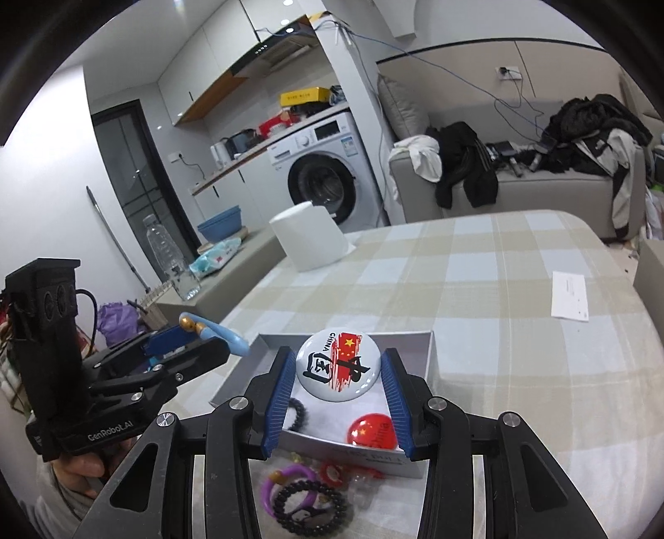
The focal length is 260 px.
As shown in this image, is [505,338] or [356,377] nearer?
[356,377]

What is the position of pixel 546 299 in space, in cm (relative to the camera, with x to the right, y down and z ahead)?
(23.8, 1.4, 22.4)

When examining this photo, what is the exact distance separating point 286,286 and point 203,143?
8.277 feet

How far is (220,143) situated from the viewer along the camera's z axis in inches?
64.38

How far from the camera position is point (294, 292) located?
0.461m

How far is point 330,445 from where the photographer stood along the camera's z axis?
136 millimetres

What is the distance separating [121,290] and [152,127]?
1636 millimetres

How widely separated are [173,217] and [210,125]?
1083 mm

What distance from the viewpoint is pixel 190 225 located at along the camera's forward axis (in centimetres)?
205.2

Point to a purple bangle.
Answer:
(286, 481)

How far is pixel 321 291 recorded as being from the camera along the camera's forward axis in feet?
1.397

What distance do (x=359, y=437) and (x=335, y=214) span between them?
4.481 feet

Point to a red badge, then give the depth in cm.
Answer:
[371,431], 17.9 cm

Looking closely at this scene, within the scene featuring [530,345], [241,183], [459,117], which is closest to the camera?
[530,345]

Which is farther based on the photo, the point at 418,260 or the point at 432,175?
the point at 432,175

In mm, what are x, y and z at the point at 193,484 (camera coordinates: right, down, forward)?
(-155, 209, 177)

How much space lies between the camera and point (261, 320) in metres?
0.418

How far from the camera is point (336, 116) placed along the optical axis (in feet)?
3.770

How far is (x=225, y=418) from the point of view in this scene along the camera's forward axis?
0.067 metres

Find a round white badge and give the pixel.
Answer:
[337,371]
